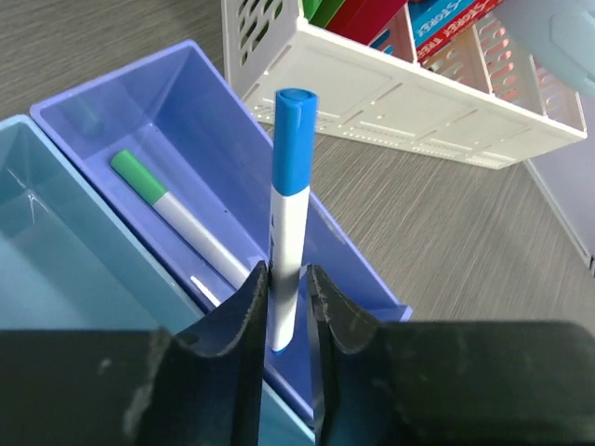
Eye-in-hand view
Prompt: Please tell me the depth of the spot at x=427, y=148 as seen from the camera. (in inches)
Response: 13.0 inches

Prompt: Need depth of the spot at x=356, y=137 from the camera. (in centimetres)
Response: 29.3 centimetres

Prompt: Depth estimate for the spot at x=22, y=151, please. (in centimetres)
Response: 12.9 centimetres

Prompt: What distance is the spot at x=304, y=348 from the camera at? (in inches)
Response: 8.4 inches

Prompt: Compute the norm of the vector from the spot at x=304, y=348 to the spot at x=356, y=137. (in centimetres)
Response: 16.9 centimetres

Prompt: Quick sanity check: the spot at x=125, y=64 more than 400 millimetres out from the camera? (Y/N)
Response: N

